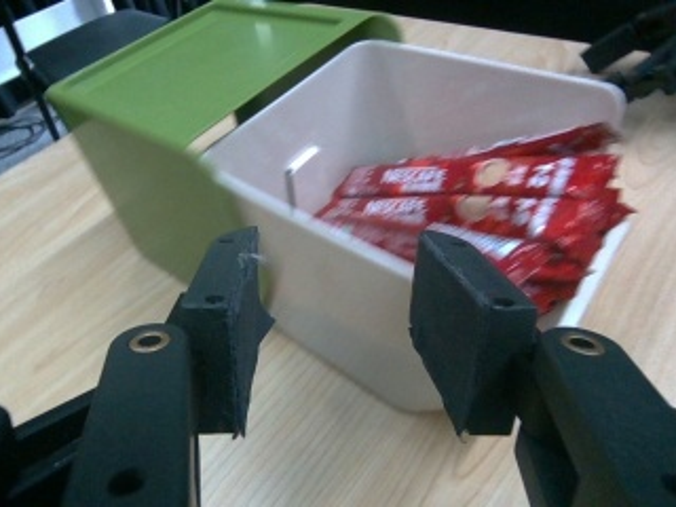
How long does the red snack packet at (524,176) measure from end to end?
[A] 0.209 m
[B] 0.136 m
[B]
I'd like to know the distance between the white box at (400,100) and the red snack packet at (524,176).
[A] 0.061 m
[B] 0.089 m
[B]
The white box — depth?
[A] 0.470 m
[B] 0.260 m
[B]
